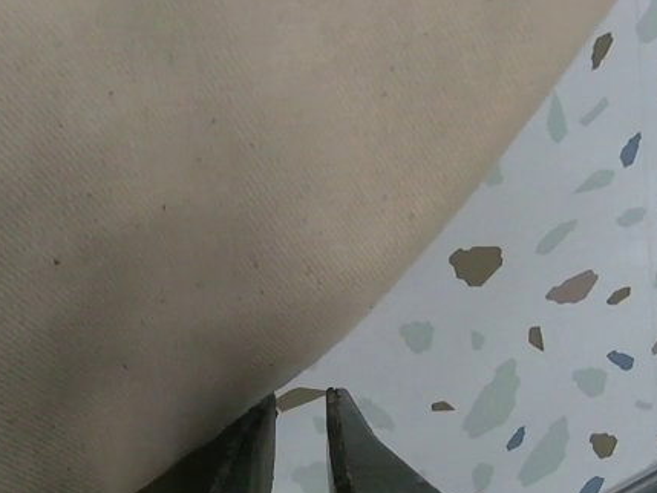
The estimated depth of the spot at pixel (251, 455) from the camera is 10 centimetres.
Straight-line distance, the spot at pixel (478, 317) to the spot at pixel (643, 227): 7 centimetres.
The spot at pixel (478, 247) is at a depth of 19 centimetres.
